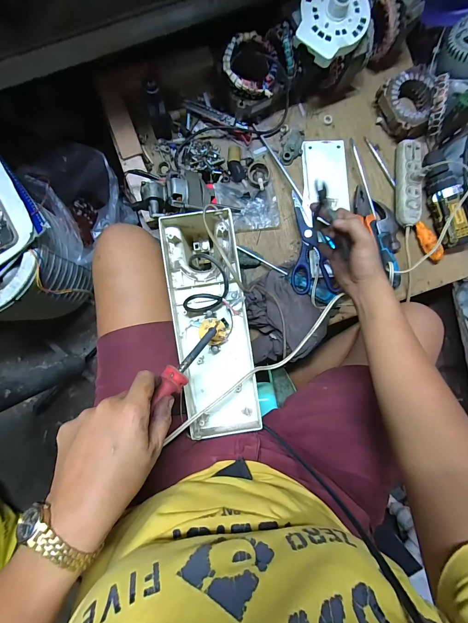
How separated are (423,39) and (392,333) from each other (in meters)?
0.891

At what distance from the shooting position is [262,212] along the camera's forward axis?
1.896 feet

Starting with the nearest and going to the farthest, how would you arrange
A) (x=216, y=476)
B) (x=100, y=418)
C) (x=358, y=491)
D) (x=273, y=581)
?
(x=273, y=581), (x=100, y=418), (x=216, y=476), (x=358, y=491)

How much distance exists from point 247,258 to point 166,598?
1.599 ft

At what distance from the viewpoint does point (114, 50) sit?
1.661 feet

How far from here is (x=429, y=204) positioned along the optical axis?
589 millimetres

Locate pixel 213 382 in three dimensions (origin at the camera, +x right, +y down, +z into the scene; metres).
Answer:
(-0.029, 0.099, 0.400)

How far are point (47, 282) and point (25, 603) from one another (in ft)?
1.739

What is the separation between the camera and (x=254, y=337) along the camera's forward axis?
59.4 centimetres

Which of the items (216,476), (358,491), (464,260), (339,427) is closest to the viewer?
(216,476)

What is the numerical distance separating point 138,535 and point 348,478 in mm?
277

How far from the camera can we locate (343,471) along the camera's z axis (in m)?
0.394

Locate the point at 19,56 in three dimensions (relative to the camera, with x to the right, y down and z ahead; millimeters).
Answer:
(-355, -422, 473)

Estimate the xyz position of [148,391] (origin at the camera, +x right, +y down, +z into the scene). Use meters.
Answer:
(-0.081, 0.075, 0.268)

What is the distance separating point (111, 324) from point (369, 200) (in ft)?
1.739

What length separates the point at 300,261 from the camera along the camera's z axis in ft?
1.778

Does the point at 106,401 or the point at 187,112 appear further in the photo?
the point at 187,112

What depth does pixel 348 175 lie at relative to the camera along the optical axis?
1.967ft

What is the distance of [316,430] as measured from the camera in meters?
0.430

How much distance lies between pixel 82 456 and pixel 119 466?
3.0cm

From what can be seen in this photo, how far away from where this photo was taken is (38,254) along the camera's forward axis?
0.533 metres

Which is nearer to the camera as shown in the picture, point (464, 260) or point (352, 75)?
point (352, 75)

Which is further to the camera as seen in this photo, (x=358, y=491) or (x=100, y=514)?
(x=358, y=491)
